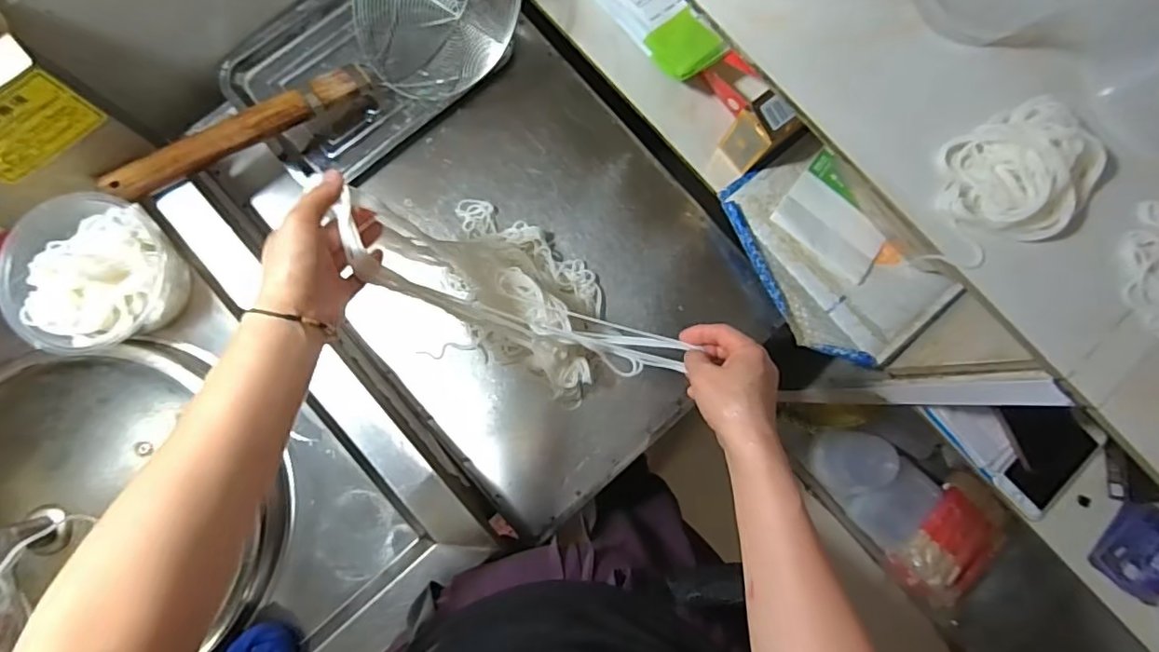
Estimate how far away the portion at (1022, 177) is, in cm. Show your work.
Edge pixels: (935, 163), (1107, 163)
Real size ≈ 12.5 cm
Size in pixels = 1107 − 935 = 172 px
Focal length ≈ 580 px
Distance from the camera = focal length × real size ÷ size in pixels = 580 × 12.5 ÷ 172 = 42.2 cm
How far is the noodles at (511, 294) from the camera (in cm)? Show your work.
Edge pixels: (343, 190), (640, 372)
Real size ≈ 33.9 cm
Size in pixels = √((640 − 343)² + (372 − 190)²) = 348 px
Distance from the camera = focal length × real size ÷ size in pixels = 580 × 33.9 ÷ 348 = 56.5 cm
